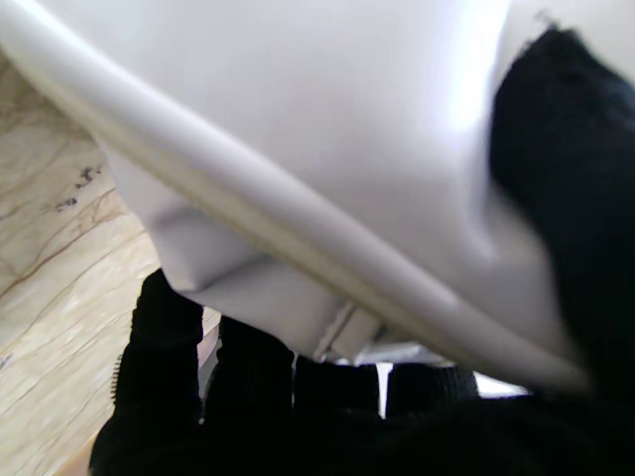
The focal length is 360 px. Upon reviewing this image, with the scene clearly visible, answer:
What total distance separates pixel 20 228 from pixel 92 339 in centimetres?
11.5

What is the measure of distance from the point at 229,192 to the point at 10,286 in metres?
0.122

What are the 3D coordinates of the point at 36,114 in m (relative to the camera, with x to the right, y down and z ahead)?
(-0.074, -0.033, 0.093)

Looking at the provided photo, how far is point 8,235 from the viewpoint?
110mm

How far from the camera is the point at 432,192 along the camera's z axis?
61mm

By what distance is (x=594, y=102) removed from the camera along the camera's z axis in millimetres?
63

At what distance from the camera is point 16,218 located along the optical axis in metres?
0.110

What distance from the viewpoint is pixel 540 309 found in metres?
0.062

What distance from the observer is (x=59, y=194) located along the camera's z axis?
0.117m

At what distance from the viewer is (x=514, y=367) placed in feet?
0.203

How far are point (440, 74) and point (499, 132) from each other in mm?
15

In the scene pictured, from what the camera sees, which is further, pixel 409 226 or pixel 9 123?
pixel 9 123

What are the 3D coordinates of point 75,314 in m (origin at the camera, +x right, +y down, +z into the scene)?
(-0.118, 0.037, 0.172)

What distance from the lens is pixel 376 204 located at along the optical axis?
6.0 cm

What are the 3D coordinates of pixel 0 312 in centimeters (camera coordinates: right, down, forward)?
(-11.7, 2.8, 13.0)

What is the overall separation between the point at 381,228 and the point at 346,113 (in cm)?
2.0

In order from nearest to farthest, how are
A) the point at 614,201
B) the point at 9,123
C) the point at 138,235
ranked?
the point at 614,201, the point at 9,123, the point at 138,235

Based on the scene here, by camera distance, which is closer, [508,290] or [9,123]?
[508,290]

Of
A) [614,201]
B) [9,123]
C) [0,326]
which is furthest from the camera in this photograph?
[0,326]

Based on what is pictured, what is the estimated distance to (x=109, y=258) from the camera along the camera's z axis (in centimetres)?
16.6

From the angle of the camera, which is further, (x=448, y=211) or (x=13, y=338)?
(x=13, y=338)

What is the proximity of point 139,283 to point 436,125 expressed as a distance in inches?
7.68

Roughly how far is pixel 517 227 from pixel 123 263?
0.576ft
